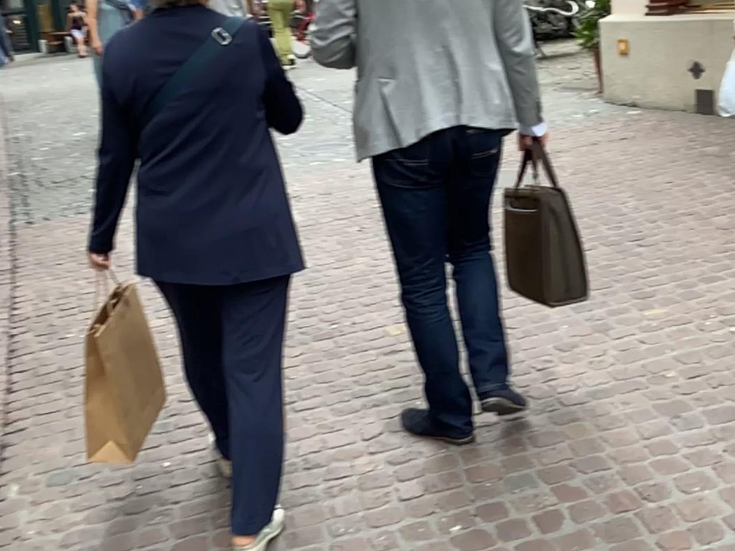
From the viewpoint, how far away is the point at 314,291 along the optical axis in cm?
491

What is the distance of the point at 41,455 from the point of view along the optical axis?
3688 mm

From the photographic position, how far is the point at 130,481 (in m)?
3.41

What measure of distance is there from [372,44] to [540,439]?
123cm

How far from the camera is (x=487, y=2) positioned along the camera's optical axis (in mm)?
2929

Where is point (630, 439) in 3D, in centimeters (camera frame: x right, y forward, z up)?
(74, 315, -46)

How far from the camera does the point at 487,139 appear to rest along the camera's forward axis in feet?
9.92

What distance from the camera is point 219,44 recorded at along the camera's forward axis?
2.62 meters

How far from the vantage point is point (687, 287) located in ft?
14.0

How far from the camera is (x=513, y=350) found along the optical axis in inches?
154

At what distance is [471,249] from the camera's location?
3.17 m

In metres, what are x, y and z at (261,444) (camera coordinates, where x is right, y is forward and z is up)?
(-0.27, 2.94, -0.44)

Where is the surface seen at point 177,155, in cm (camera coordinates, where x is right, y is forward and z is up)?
(-45, 267, 29)

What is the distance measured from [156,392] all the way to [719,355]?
70.3 inches
